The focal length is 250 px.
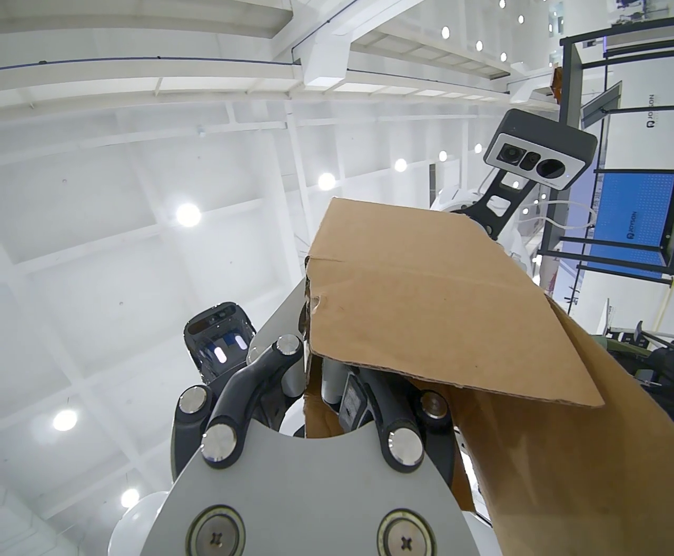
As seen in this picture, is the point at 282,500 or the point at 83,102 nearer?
the point at 282,500

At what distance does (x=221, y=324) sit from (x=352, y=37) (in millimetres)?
3241

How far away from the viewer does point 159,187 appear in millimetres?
2673

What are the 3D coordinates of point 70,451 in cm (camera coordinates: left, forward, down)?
(306.0, 286.6, 224.8)

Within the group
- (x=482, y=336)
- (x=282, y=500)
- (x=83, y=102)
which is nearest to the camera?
(x=282, y=500)

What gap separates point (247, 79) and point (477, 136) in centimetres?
439.4

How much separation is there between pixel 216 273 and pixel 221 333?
280.7cm

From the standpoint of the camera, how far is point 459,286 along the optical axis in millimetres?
81

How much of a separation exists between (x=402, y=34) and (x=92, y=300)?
4.962 meters

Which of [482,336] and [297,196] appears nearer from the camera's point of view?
[482,336]

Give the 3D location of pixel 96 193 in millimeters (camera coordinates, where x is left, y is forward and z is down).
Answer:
(2215, 2447, -730)

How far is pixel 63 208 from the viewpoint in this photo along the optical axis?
7.771 ft

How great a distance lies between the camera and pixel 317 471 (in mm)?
53

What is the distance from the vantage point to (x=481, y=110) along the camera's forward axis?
4.630 metres

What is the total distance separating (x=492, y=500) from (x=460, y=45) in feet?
17.824

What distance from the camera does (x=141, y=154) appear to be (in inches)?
99.69

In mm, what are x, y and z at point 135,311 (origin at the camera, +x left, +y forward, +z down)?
(2131, 2890, 498)

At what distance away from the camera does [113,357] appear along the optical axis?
9.510ft

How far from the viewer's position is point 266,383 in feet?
0.251

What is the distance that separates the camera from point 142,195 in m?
2.623

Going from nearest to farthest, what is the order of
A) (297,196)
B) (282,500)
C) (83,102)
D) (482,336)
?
(282,500) → (482,336) → (83,102) → (297,196)

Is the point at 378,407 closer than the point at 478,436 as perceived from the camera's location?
Yes

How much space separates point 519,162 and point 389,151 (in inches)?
169.94
